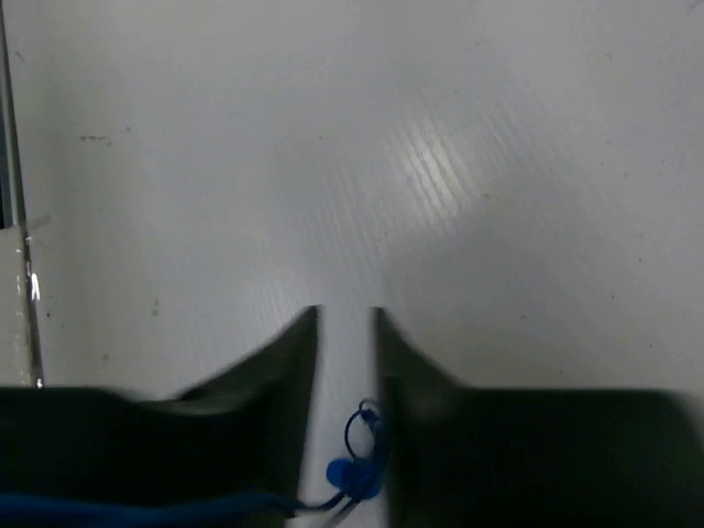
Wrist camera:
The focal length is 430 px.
(1) how far away is the surface at column 562, row 285 from the camera in this shot
Answer in cm. Just the number.
Solution: 17.4
(2) distance camera the surface at column 565, row 303
Answer in cm. Just the number.
Solution: 17.2
(3) When you look at this photo, can you tell me which of the two, the surface at column 208, row 141 or the surface at column 91, row 37, is positioned farther away from the camera that took it?
Solution: surface at column 91, row 37
